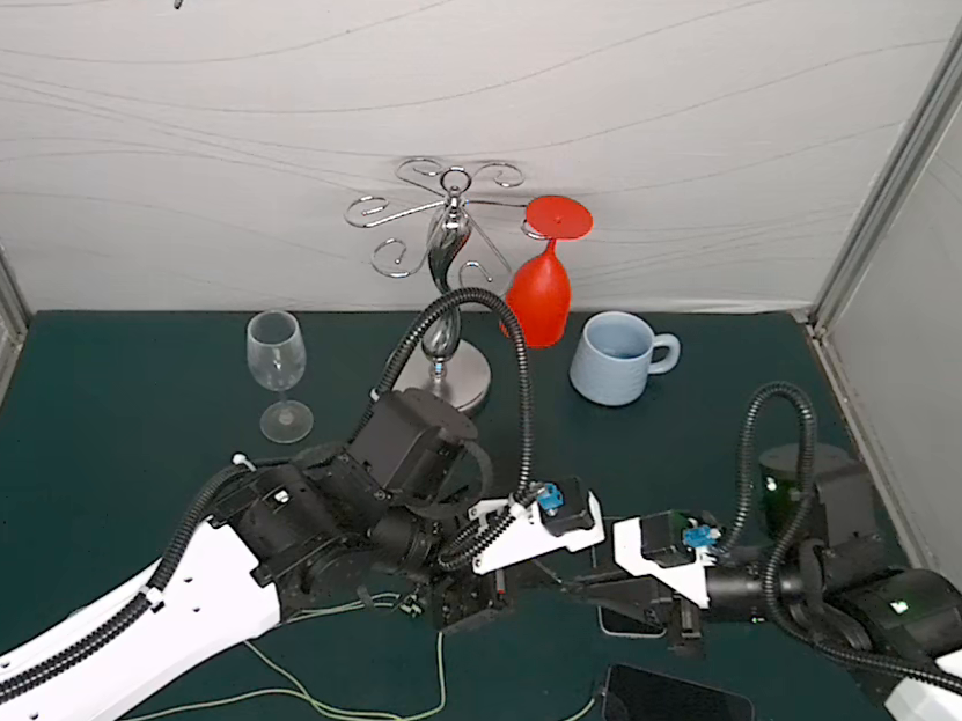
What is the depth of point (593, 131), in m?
1.039
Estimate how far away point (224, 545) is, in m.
0.488
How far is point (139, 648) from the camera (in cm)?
44.6
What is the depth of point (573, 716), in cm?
86.3
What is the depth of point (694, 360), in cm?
116.1
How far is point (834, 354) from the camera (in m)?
1.267
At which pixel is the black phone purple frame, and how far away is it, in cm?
(629, 703), 88.2 cm
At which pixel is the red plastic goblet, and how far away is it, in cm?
(538, 292), 98.6 cm
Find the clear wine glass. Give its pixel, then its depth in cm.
(274, 341), 99.0 cm
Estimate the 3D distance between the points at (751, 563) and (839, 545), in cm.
6.6
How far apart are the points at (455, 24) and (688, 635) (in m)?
0.671
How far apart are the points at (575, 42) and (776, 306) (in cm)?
54.0
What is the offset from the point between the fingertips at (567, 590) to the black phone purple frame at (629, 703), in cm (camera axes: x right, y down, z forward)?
10.4, 16.2, 19.6
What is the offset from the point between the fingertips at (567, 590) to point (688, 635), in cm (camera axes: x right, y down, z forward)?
7.1, 1.5, -7.5
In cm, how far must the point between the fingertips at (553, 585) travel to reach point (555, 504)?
13.9
